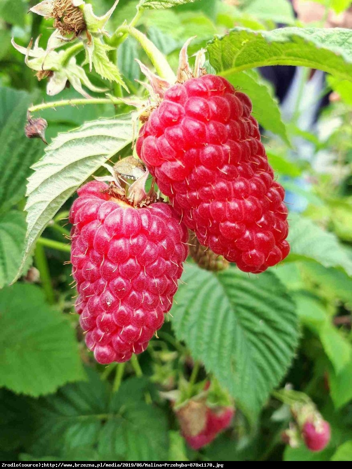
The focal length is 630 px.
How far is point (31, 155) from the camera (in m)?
0.16
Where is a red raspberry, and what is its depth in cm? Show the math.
Position in the image: (217, 171)
Edges: (173, 85), (266, 267)
Apparent span = sqrt((266 - 173)^2 + (267 - 85)^2) = 204 px
Real span: about 3.8 cm
Distance = focal length * real span / apparent span = 630 * 3.8 / 204 = 11.7 cm
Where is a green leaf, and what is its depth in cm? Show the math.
Position in the image: (69, 169)
Edges: (17, 275), (127, 114)
Apparent span = sqrt((127 - 17)^2 + (275 - 114)^2) = 195 px
Real span: about 3.8 cm
Distance = focal length * real span / apparent span = 630 * 3.8 / 195 = 12.3 cm
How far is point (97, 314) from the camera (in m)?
0.12
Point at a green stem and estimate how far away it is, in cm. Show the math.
Position in the image: (75, 102)
Edges: (28, 109), (121, 100)
Apparent span = sqrt((121 - 28)^2 + (109 - 100)^2) = 93 px
Real span: about 2.0 cm
Distance = focal length * real span / apparent span = 630 * 2.0 / 93 = 13.5 cm
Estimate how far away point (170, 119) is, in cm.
11.7
